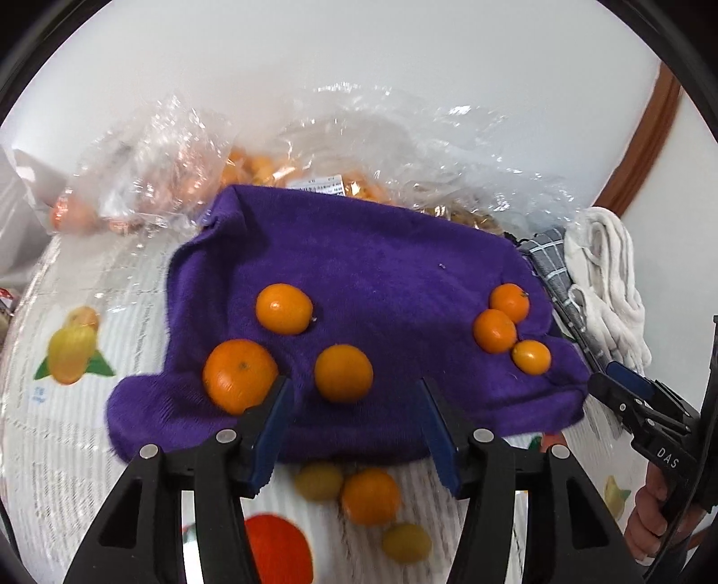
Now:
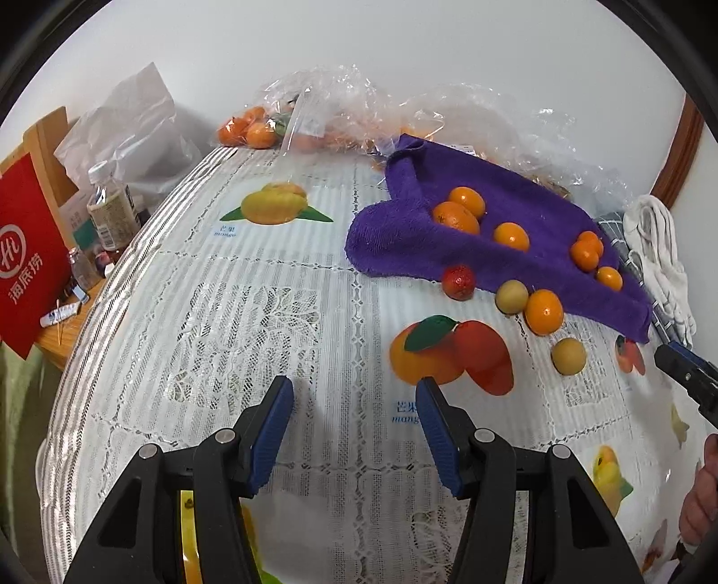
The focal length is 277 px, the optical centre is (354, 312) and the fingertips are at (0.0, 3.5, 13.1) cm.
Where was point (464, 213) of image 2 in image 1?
[247, 364]
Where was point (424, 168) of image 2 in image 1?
[258, 231]
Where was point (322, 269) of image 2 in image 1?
[103, 454]
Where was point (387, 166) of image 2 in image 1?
[171, 274]
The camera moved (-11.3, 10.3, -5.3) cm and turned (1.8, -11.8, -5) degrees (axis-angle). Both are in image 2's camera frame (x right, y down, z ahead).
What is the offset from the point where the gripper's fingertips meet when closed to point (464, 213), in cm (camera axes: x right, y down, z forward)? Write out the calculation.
Same point in image 1: (247, 364)
Lens distortion: too large to triangulate
Depth by eye ~ 18.7 cm
Right of the camera ~ 8.3 cm
Down from the camera ~ -7.4 cm
Offset = (right, down, depth) - fingertips = (8.3, -7.4, 18.7) - (0.0, 3.5, 13.1) = (8.3, -10.9, 5.6) cm
Would closing now pinch that exact spot? no
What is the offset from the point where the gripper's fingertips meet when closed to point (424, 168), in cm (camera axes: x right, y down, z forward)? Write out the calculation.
Same point in image 1: (258, 231)
Lens distortion: too large to triangulate
Depth by eye ~ 28.6 cm
Right of the camera ~ 8.2 cm
Down from the camera ~ -16.9 cm
Offset = (right, down, depth) - fingertips = (8.2, -16.9, 28.6) - (0.0, 3.5, 13.1) = (8.2, -20.4, 15.5) cm
Would closing now pinch that exact spot? no
